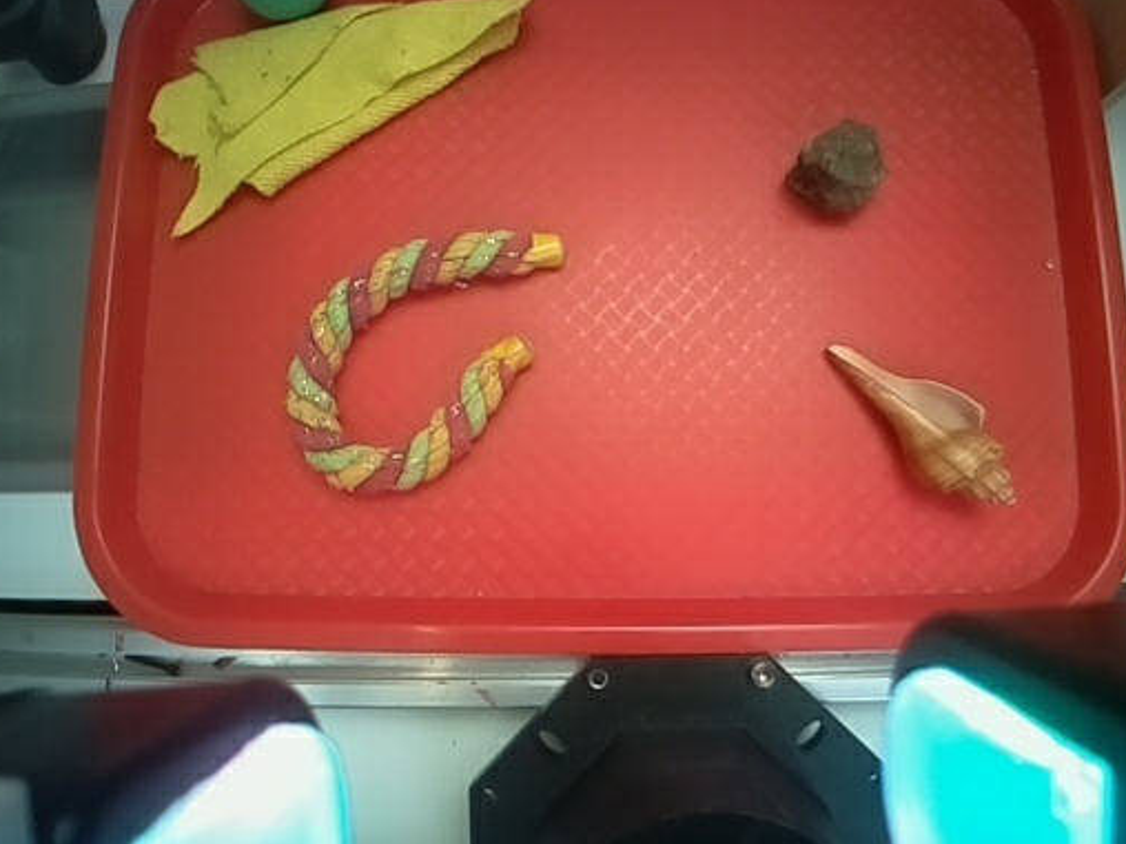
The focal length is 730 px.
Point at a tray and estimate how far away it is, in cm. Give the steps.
Pixel: (617, 577)
Endpoints: (91, 282), (1118, 282)
Size in the image = 1118 - 91 = 1027 px
Actual size ≈ 41.0 cm
Depth = focal length * actual size / size in the image = 730 * 41.0 / 1027 = 29.1 cm
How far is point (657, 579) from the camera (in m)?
0.283
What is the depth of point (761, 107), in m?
0.297
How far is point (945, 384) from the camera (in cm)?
29.1
